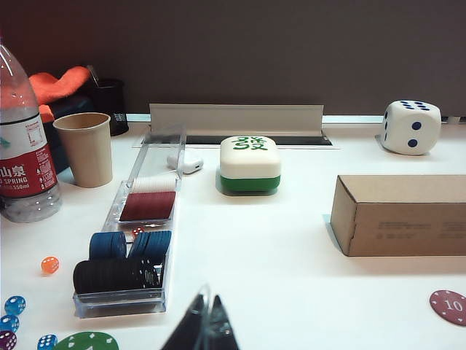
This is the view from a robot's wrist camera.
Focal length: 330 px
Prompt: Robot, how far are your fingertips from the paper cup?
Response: 40.8 centimeters.

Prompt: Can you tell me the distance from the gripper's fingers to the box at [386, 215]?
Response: 29.0 centimeters.

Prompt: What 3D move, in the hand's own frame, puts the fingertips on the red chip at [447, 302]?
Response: 19.8 centimeters to the right; 16.8 centimeters down; 14.5 centimeters forward.

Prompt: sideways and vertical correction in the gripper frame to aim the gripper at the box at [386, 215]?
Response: 15.7 centimeters to the right; 12.0 centimeters down.

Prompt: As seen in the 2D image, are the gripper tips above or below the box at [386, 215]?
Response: Below.

